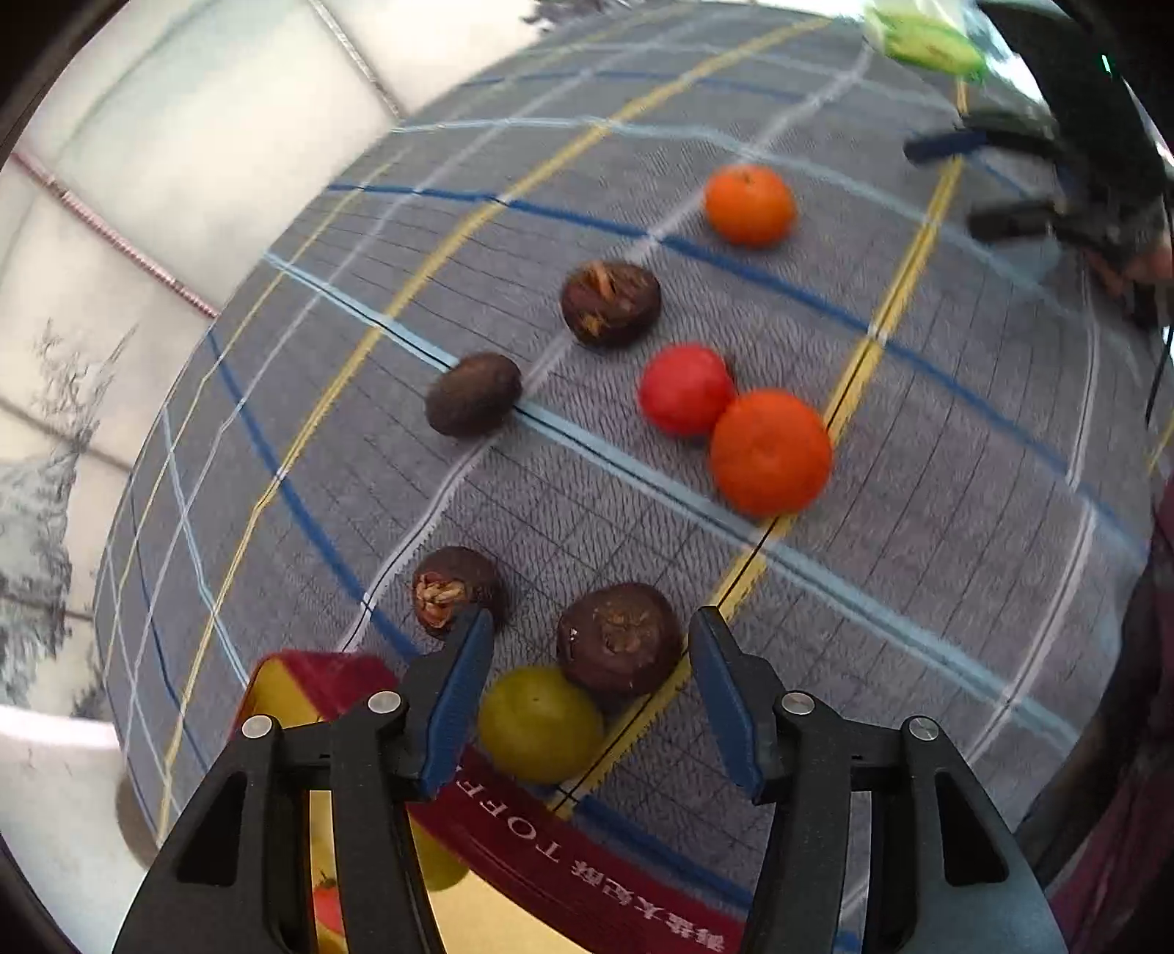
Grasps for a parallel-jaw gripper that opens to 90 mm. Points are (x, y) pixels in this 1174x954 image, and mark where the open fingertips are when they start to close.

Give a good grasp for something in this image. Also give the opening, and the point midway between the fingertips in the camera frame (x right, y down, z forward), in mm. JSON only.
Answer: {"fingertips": [[431, 463], [540, 353]], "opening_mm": 62, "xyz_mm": [-41, -35, 173]}

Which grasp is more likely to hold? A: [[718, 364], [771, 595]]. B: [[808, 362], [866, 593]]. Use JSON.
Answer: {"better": "A", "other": "slips"}

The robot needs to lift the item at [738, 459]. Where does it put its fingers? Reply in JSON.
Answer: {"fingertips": [[682, 440], [855, 491]]}

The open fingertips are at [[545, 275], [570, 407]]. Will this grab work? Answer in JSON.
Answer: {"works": false, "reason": "slips"}

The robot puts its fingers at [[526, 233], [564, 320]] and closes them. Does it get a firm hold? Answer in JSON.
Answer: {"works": false, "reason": "finger_hits_object"}

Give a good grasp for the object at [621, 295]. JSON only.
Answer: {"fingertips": [[550, 336], [677, 283]]}

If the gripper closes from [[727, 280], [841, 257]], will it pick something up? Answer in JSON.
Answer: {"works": false, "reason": "misses"}

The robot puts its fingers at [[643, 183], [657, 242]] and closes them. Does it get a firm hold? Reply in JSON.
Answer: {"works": false, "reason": "misses"}

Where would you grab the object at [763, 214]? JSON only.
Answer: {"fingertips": [[657, 231], [834, 211]]}

